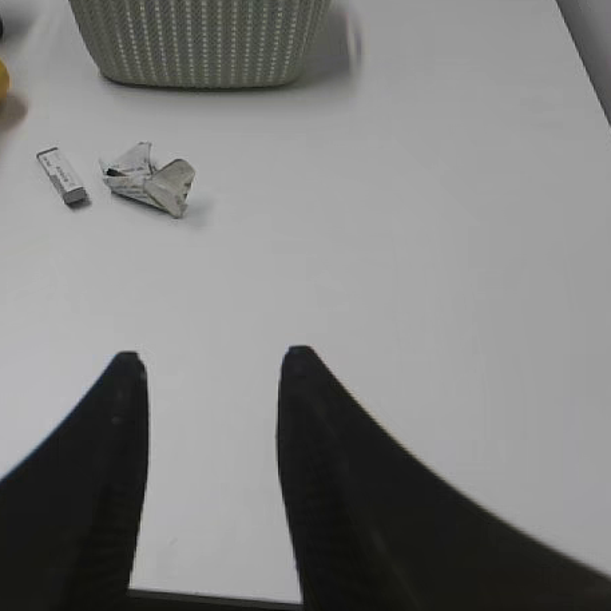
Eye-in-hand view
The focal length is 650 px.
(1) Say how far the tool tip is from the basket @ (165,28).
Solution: 16.3 in
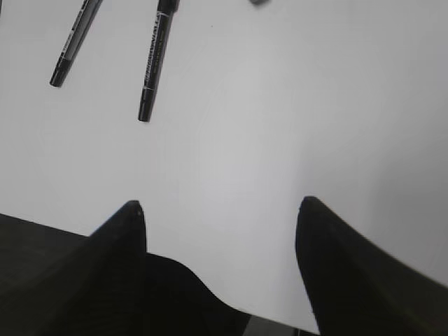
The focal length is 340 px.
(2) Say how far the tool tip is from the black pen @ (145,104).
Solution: 7.3 in
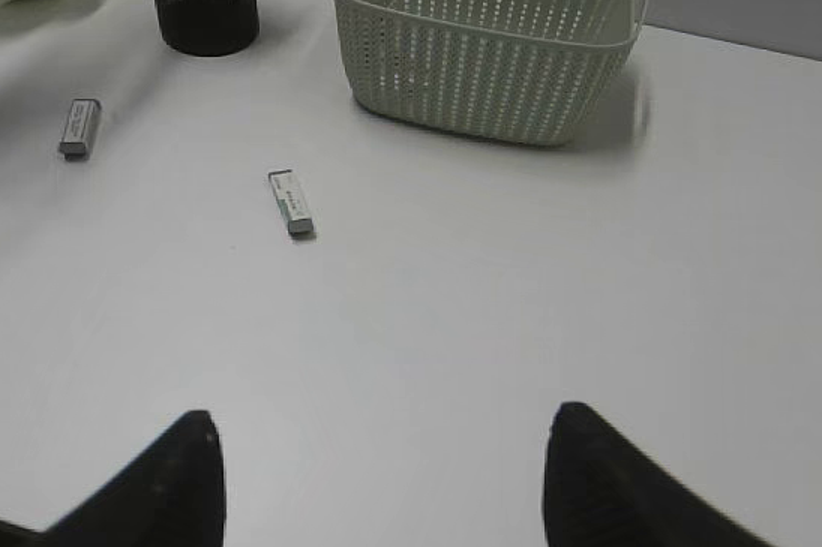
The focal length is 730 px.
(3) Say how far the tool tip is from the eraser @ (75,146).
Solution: 17.3 in
